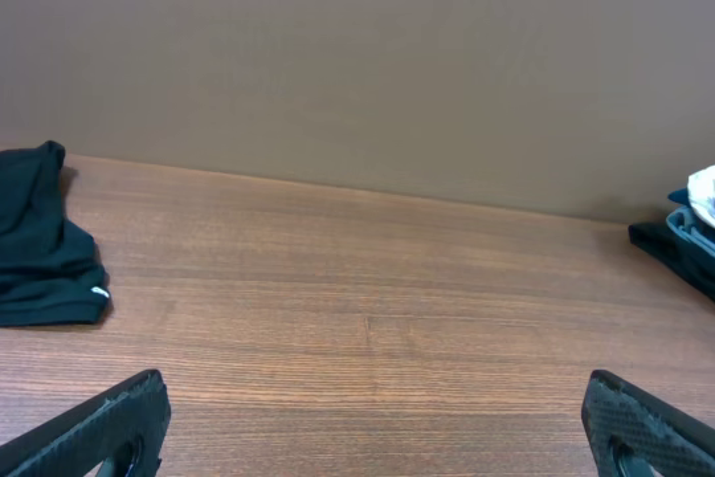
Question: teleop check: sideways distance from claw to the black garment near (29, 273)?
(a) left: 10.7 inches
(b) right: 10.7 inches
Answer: a

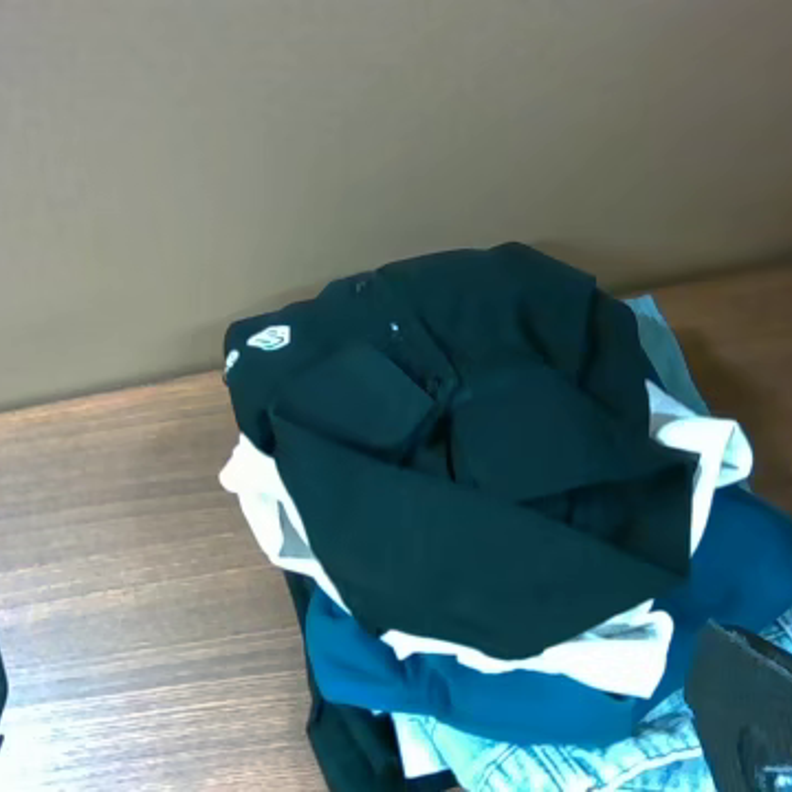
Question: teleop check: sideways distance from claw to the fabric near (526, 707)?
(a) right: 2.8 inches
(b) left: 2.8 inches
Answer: a

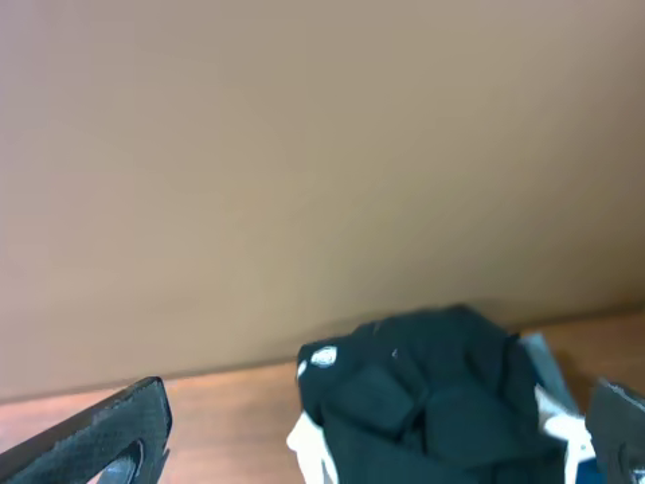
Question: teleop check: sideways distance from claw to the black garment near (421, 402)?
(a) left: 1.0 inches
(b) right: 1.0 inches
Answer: b

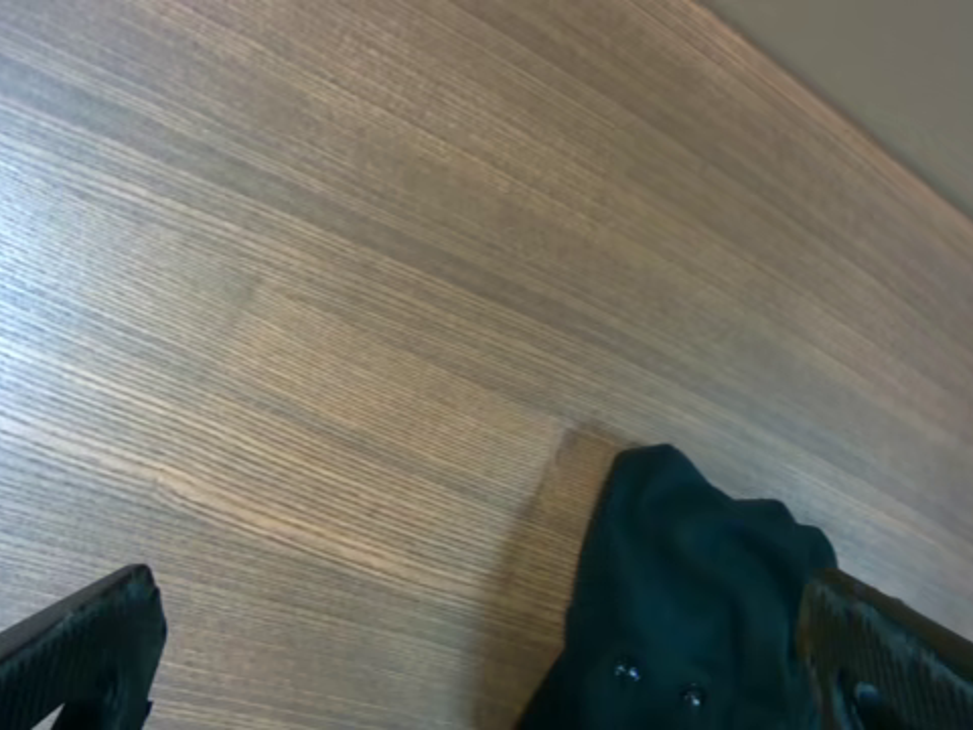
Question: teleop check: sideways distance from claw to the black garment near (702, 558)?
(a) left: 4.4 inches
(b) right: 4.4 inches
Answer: b

